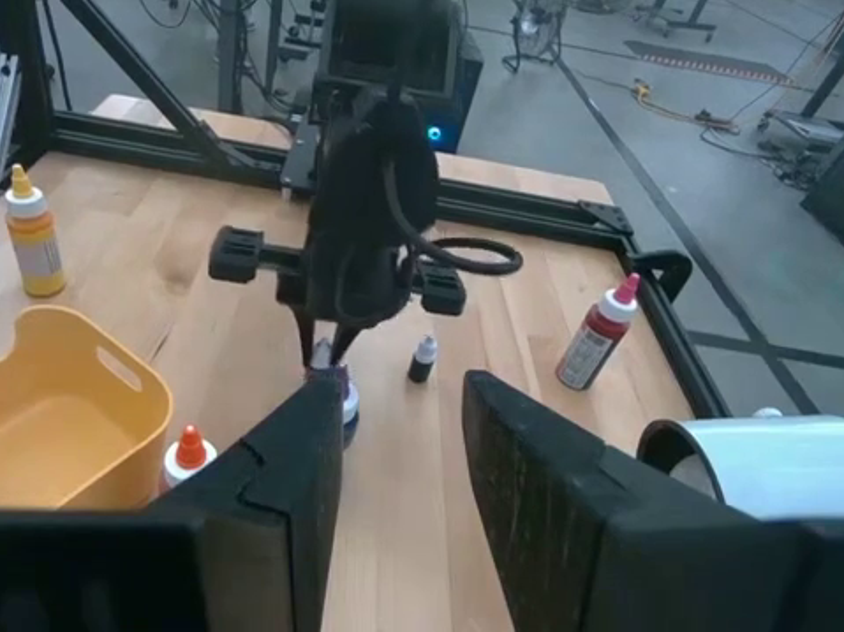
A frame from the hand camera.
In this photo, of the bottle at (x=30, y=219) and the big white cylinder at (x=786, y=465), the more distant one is the bottle.
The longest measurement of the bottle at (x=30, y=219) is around 112mm.
